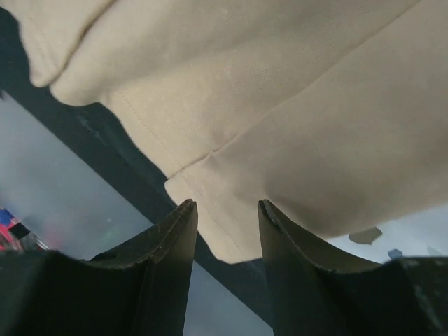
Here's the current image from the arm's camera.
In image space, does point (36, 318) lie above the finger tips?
No.
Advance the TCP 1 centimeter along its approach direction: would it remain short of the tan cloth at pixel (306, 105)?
yes
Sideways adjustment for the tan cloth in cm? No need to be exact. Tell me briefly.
Close to 4 centimeters to the right.
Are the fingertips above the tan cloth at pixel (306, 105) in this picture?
No.
